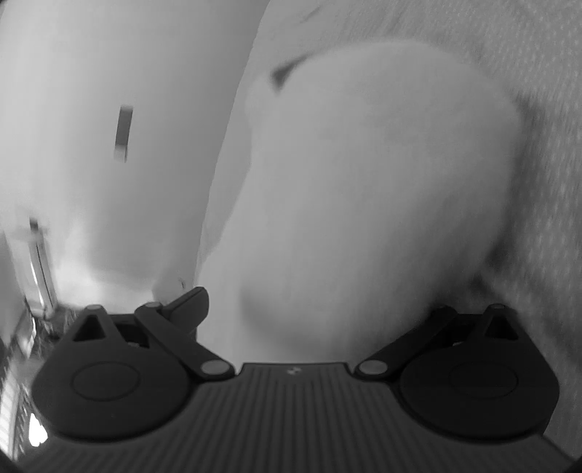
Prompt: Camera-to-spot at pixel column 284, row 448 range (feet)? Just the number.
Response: 0.1

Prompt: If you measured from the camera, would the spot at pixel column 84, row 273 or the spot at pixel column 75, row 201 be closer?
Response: spot at pixel column 75, row 201

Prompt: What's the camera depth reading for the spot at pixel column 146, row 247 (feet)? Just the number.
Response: 5.5

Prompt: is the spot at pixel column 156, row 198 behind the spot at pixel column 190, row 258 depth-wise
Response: No.

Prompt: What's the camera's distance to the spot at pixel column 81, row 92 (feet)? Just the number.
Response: 3.6

